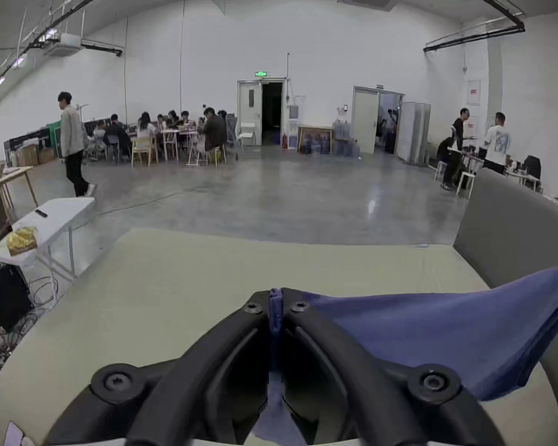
Q: How much farther from the viewer is pixel (266,130) than pixel (329,55) in meters? No need to be exact. Answer in a sentence.
A: The gap is 1.6 m.
Q: Depth check: which is nearer the camera, pixel (248,130) or pixel (233,198)? Tell me briefly.
A: pixel (233,198)
Q: Check: pixel (259,220) nearer than 1 m to camera? Yes or no?
A: No
